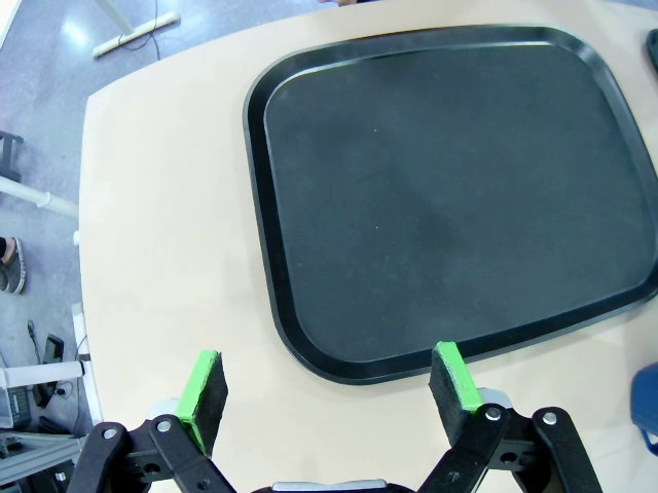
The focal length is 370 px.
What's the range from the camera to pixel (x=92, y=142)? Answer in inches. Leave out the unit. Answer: 12.3
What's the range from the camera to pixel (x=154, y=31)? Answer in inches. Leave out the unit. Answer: 55.0
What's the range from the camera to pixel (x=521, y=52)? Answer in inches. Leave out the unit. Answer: 10.8
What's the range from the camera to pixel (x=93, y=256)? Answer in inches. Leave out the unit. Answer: 11.4
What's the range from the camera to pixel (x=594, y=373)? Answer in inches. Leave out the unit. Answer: 9.0
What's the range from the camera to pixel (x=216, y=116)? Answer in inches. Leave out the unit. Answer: 11.8
